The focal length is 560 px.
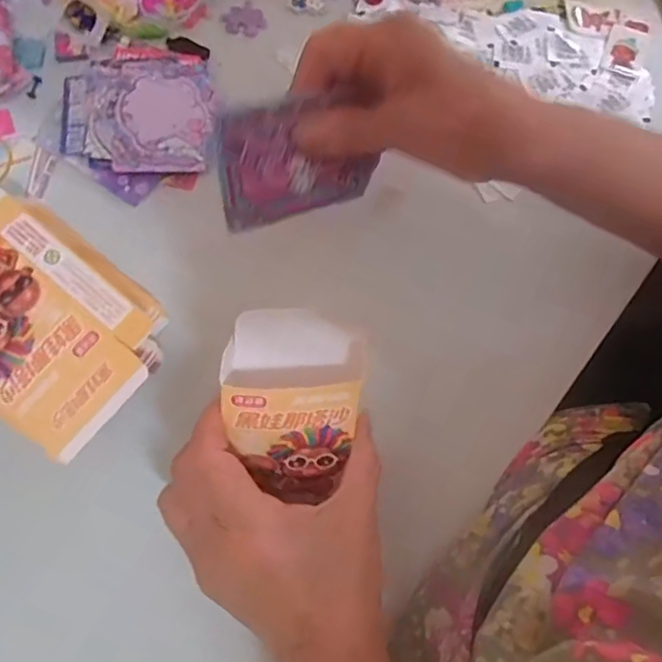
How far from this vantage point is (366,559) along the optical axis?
0.848ft

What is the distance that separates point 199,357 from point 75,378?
77 mm

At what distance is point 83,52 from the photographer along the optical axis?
0.394 metres

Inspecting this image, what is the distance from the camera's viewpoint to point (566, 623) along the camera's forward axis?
0.223 m

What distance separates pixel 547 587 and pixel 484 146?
0.657 feet

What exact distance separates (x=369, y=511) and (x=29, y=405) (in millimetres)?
179

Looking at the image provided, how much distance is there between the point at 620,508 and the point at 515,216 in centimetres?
19.8

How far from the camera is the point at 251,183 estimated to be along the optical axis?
28.3 cm

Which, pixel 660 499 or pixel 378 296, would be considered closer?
pixel 660 499

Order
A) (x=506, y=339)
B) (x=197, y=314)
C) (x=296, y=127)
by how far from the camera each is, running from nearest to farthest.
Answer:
(x=296, y=127) < (x=197, y=314) < (x=506, y=339)

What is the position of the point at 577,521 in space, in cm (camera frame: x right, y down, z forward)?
(11.2, 8.6, 25.5)

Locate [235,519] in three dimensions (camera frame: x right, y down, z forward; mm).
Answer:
(-40, 80, 238)

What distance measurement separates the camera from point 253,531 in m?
0.238

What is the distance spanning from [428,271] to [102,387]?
22.9 cm

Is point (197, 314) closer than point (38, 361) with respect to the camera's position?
No

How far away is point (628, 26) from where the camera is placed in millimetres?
418

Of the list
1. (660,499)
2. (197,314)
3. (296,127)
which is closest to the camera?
(660,499)

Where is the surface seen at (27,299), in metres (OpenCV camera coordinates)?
(-0.161, -0.017, 0.298)

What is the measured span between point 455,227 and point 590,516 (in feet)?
0.675

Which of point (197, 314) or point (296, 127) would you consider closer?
point (296, 127)

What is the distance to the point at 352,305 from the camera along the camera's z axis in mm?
413

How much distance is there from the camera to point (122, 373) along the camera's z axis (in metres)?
0.291

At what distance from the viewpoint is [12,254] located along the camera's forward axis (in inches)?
11.91
